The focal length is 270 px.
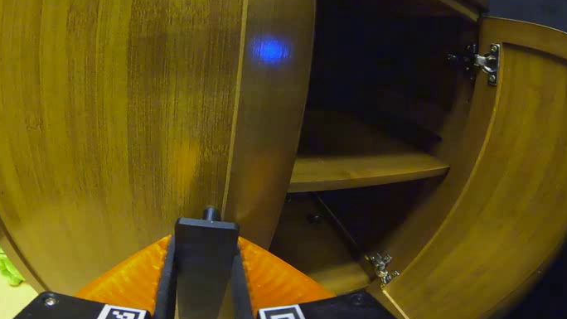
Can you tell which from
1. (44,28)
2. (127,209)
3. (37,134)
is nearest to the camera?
(44,28)

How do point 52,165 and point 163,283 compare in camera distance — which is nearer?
point 163,283

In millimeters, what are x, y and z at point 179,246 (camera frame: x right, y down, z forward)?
(-49, 52, 121)

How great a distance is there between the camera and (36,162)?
11.9 centimetres

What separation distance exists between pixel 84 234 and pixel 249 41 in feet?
0.65

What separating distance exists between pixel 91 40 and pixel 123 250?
0.18 meters

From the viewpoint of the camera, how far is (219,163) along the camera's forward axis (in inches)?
5.77

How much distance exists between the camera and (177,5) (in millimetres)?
96

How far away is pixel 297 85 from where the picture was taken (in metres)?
0.12

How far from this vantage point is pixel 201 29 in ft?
0.34

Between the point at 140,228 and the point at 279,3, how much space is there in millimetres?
180

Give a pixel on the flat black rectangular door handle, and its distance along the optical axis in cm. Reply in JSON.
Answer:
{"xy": [205, 267], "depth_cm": 12.7}

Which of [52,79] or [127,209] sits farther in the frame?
[127,209]

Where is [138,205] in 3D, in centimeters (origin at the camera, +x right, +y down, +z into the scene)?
(-9.2, 3.7, 15.3)

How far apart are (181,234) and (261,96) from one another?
0.09m

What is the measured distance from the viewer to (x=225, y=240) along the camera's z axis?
12.4 cm

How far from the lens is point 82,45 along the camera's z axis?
3.68 inches

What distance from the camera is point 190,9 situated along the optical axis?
0.322 ft
